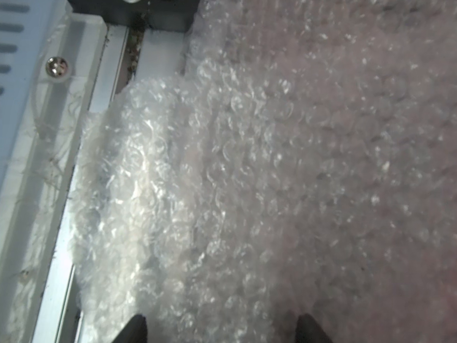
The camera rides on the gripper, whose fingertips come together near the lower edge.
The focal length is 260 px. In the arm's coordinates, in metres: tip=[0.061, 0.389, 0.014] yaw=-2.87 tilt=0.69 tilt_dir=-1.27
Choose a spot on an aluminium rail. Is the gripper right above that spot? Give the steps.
Aluminium rail: at (106, 80)
Where the gripper would land: (221, 323)
Error right in the picture ≈ -0.056 m
Error up in the picture ≈ 0.102 m
Picture right, in the arm's axes = (cos(yaw), sin(yaw)) = (cos(-2.87), sin(-2.87)) = (-0.963, -0.268)
Picture up, in the arm's axes = (-sin(yaw), cos(yaw)) = (0.268, -0.963)
Move = error right × picture right + error up × picture up = -0.056 × (-0.963, -0.268) + 0.102 × (0.268, -0.963) = (0.081, -0.083) m
Target = tip + move = (0.061, 0.389) + (0.081, -0.083) = (0.142, 0.306) m
Length of the move = √(0.081² + (-0.083)²) = 0.116 m
Lined up (within 0.02 m)? 0.116 ≥ 0.02, so no
